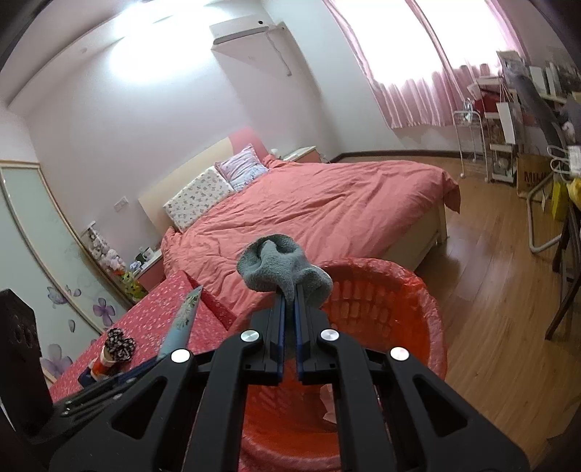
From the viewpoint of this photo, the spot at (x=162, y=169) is 2012mm away.
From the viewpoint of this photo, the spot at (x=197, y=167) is 2118mm away.
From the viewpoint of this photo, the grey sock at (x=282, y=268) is 113mm away.
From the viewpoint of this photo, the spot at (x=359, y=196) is 940mm away.
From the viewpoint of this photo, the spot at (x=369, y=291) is 297mm away.
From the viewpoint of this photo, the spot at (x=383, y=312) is 298mm away.
